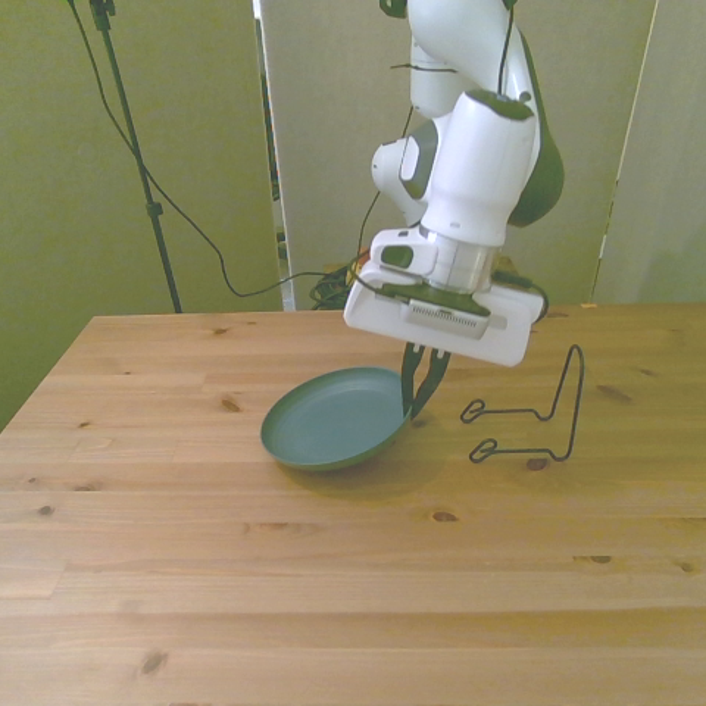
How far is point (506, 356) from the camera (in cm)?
61.5
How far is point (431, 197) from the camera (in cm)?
56.8
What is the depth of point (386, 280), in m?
0.591
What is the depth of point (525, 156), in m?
0.525
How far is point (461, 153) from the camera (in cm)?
52.4
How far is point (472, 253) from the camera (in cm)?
55.2
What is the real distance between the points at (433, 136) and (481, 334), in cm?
20.8
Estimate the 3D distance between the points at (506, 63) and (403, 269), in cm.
30.1
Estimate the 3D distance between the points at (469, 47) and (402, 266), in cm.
30.8
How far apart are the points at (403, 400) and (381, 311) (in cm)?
11.4
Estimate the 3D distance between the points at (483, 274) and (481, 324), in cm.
6.2
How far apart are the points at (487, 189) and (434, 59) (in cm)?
29.5
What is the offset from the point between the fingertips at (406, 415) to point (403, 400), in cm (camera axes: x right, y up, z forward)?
-0.5, 1.9, -2.0
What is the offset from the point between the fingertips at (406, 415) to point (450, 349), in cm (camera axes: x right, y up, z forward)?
4.2, 7.8, -6.0
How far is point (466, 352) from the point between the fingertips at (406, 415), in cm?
11.3
